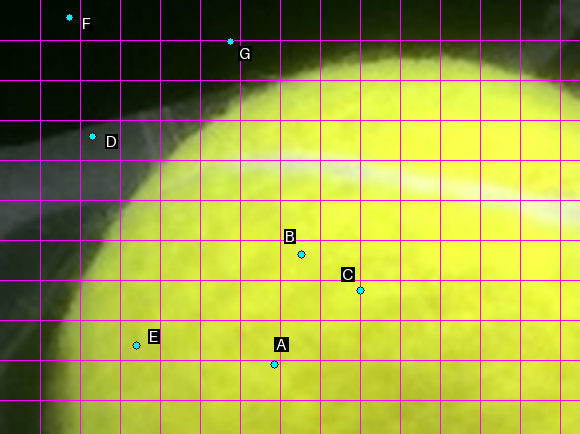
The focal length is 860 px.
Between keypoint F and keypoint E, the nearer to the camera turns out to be keypoint E.
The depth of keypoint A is 6.2 centimetres.
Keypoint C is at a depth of 6.2 centimetres.
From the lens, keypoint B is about 6.3 centimetres away.
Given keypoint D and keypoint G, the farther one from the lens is keypoint D.
